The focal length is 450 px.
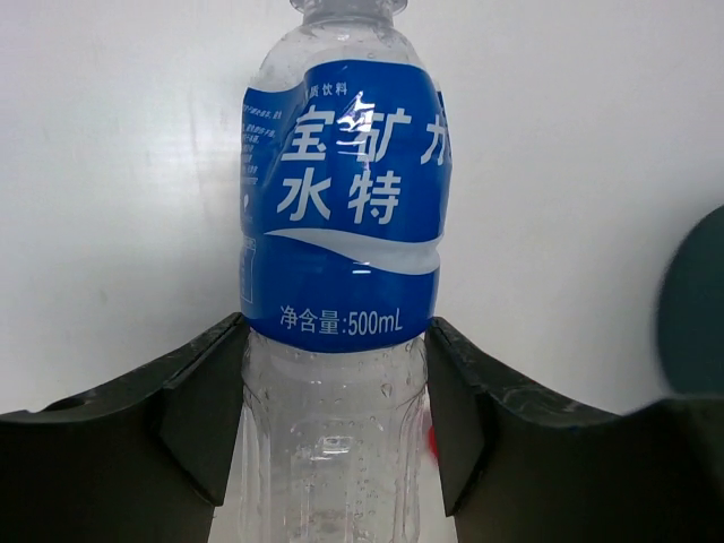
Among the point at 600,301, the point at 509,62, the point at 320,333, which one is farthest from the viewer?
the point at 600,301

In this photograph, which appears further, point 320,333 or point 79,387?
point 79,387

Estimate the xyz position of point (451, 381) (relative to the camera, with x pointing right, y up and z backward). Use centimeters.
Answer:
(2.0, -2.1, -8.8)

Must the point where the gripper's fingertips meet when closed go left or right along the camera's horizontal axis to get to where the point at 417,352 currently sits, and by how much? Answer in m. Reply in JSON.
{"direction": "right", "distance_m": 0.021}

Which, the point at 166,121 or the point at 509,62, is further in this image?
the point at 509,62

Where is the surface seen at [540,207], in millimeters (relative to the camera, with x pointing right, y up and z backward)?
(111, 41, -263)

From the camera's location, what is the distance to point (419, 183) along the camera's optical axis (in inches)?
4.40

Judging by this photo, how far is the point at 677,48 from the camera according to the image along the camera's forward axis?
270 millimetres

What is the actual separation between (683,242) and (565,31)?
15.7cm

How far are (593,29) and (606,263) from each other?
0.139 metres

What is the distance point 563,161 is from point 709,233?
109 mm

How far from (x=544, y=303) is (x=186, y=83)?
23.4cm

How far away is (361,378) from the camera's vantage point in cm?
11.7

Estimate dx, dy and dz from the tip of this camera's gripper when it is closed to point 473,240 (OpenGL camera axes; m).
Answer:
(0.074, 0.037, -0.106)

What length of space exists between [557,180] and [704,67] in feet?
0.408

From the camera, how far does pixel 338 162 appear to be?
0.347 feet

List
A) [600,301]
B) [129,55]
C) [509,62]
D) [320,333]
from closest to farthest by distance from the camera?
[320,333]
[129,55]
[509,62]
[600,301]

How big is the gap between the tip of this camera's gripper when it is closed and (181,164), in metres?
0.126

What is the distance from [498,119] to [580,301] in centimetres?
12.4

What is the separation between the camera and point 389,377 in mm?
119

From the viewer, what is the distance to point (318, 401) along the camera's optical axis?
0.117 m

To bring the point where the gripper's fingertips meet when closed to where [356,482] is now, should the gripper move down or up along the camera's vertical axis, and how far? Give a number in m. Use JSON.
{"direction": "down", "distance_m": 0.040}

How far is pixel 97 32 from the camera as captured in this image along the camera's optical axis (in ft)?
0.663

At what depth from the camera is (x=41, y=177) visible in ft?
0.670

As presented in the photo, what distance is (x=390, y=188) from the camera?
0.108m

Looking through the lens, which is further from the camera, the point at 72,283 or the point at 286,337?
the point at 72,283

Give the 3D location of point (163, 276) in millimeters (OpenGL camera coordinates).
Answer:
(-95, 0, -221)
